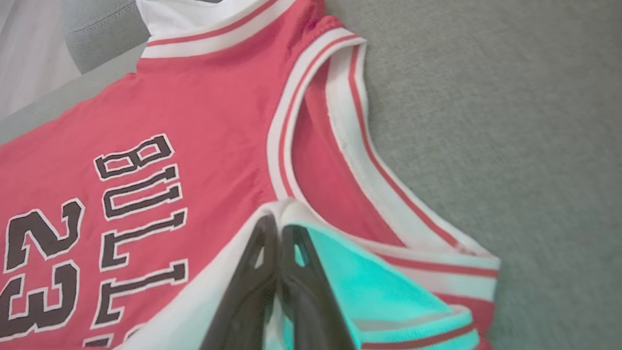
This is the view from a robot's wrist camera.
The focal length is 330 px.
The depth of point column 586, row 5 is 184 millimetres.
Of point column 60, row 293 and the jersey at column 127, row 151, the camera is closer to point column 60, row 293.
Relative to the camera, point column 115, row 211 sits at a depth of 197 millimetres.
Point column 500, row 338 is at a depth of 129 millimetres.
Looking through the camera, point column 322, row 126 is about 181 millimetres away.
